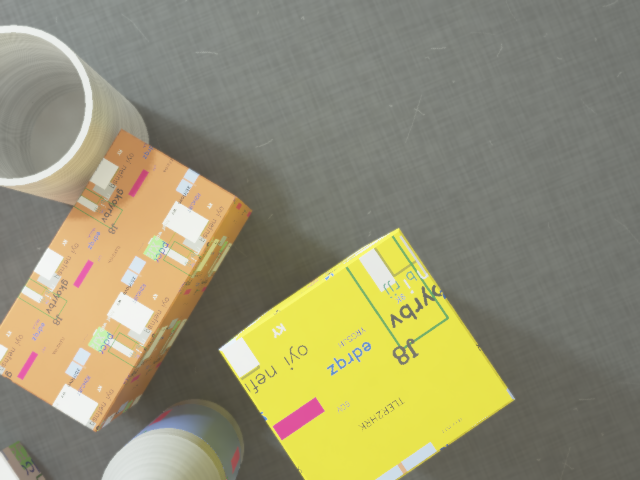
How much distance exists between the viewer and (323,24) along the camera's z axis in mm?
408

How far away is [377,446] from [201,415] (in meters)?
0.17

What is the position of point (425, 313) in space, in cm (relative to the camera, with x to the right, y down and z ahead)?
(3.4, 2.4, 21.7)

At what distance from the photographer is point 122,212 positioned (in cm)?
32.7

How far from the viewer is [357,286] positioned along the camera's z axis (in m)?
0.22

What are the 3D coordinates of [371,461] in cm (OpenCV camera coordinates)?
(1.6, 7.0, 21.5)

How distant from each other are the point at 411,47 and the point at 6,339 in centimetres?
27.5

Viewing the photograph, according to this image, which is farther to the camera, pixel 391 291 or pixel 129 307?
pixel 129 307

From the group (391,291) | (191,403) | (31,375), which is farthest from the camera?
(191,403)

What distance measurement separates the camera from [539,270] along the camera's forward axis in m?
0.40

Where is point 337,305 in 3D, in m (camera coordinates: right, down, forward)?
(0.006, 0.021, 0.217)

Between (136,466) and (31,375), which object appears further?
(31,375)

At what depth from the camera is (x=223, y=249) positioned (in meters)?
0.38

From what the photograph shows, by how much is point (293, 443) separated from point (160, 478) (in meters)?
0.10

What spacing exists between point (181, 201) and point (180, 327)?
0.10 meters

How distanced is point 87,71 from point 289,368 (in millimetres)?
178

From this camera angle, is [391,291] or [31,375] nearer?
[391,291]

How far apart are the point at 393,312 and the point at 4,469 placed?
0.27m

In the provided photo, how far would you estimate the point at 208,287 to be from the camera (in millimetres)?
401

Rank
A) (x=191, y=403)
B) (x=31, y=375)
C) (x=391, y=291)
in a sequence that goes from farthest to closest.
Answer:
1. (x=191, y=403)
2. (x=31, y=375)
3. (x=391, y=291)

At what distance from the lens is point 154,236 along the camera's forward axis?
32.7 cm

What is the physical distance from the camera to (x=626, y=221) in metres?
0.40

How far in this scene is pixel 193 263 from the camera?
1.070 ft
